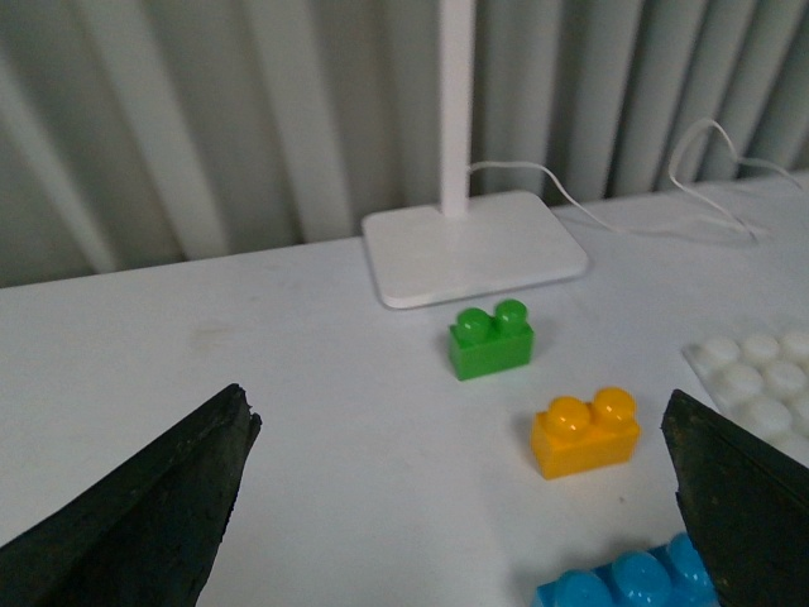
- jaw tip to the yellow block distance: 26.1 cm
